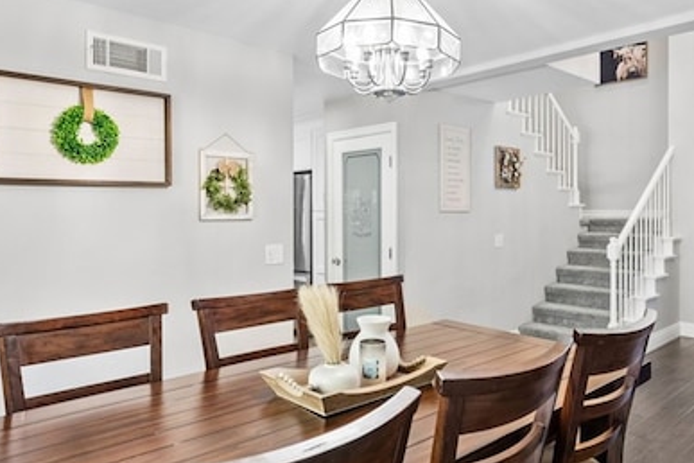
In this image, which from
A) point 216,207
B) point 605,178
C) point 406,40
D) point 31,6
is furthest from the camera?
point 605,178

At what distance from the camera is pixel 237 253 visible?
351 centimetres

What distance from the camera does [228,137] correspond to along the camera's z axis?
135 inches

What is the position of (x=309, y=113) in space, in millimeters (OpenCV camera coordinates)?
(-394, -1302, 5838)

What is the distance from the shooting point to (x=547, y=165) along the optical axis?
5.64 metres

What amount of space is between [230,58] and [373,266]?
2.15m

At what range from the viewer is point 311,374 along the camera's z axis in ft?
5.61

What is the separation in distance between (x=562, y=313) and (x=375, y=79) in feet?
13.1

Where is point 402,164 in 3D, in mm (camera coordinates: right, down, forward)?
(478, -568, 4392)

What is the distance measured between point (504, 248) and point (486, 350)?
3106 mm

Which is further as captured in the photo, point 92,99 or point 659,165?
point 659,165

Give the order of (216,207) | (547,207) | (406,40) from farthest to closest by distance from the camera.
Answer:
1. (547,207)
2. (216,207)
3. (406,40)

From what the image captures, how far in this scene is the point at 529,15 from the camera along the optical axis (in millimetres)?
2804

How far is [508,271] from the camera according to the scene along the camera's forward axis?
5.16 metres

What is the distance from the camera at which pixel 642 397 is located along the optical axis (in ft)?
12.5

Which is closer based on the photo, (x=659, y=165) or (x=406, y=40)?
(x=406, y=40)

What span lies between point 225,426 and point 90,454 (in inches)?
12.8

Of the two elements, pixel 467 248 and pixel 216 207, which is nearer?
pixel 216 207

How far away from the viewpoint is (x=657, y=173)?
17.4 ft

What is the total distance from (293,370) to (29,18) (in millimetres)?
2215

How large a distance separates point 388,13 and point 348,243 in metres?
3.33

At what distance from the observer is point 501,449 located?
139cm

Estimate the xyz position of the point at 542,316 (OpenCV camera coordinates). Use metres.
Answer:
(2.01, 0.86, 5.32)
